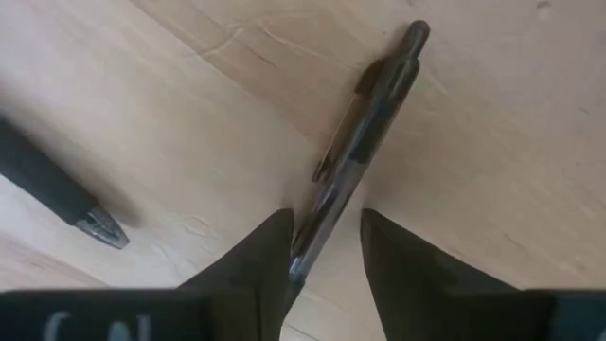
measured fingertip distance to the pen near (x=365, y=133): 0.035 m
